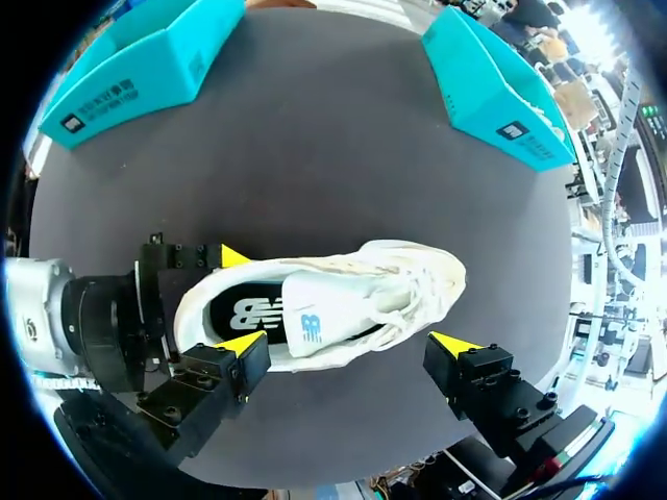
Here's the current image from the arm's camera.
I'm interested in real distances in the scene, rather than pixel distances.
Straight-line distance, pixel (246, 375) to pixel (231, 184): 20.7 cm.
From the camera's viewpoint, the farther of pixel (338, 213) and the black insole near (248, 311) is pixel (338, 213).
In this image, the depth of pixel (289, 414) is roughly 22.4 cm.
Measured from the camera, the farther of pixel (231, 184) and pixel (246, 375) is pixel (231, 184).
